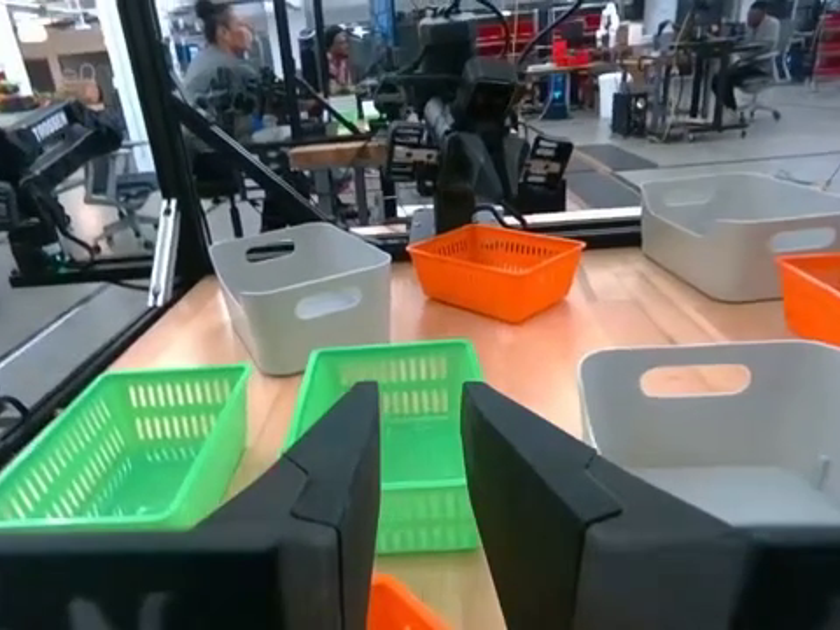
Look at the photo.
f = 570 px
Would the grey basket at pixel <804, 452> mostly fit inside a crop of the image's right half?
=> Yes.
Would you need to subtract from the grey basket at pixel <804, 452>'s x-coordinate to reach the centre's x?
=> Yes.
